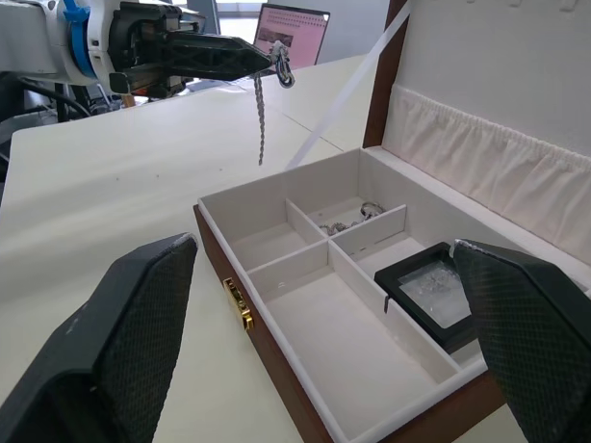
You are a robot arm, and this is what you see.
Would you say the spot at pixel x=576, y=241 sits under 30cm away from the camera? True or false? True
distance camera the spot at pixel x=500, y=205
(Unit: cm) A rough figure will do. Approximately 27cm
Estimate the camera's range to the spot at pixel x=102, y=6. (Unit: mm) Approximately 243mm
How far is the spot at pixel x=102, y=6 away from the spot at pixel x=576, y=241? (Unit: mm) Approximately 338mm
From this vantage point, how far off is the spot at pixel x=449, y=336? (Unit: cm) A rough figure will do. Approximately 22cm
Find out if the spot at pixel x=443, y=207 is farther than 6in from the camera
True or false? True
